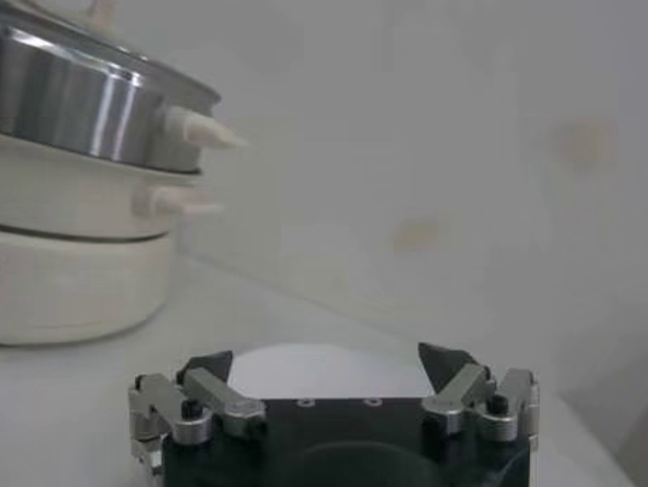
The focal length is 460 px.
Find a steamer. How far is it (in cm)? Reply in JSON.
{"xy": [9, 265], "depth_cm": 30.2}
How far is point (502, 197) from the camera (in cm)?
60.9
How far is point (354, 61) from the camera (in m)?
0.618
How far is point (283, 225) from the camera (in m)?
0.664
